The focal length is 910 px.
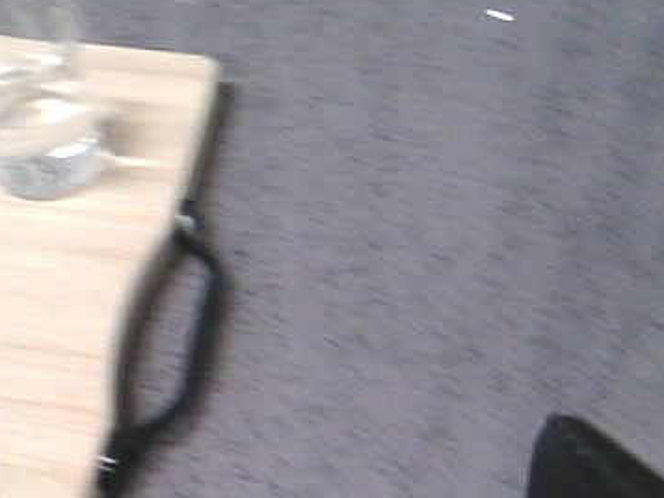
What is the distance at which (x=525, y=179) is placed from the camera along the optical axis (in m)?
0.371

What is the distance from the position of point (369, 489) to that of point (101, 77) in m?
0.203

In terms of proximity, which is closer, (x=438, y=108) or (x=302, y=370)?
(x=302, y=370)

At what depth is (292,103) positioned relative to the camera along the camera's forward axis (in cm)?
39.6

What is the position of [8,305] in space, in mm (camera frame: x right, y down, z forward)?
(-107, 19, 295)

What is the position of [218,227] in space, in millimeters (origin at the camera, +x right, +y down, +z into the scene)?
(-43, -8, 346)

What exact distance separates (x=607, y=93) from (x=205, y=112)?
0.178 metres

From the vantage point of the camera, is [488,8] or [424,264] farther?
[488,8]

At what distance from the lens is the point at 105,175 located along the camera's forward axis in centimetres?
33.6

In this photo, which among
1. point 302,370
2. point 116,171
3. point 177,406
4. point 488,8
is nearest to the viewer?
point 177,406

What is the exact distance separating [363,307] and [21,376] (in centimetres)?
11.9

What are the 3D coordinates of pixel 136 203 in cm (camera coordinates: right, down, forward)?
(-7.1, -1.7, 32.7)

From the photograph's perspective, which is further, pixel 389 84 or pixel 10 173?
pixel 389 84

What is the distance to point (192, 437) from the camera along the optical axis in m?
0.286

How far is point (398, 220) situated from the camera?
1.158ft

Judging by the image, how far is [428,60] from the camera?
16.55 inches

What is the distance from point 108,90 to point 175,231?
0.081 meters

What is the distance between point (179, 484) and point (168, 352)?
48 millimetres

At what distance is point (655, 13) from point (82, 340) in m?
0.320

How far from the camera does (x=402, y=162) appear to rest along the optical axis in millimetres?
374

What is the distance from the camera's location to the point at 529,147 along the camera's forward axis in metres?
0.384

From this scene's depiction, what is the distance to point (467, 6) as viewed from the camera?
1.477 ft

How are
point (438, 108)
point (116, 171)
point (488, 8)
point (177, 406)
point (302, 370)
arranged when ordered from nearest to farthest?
point (177, 406) < point (302, 370) < point (116, 171) < point (438, 108) < point (488, 8)
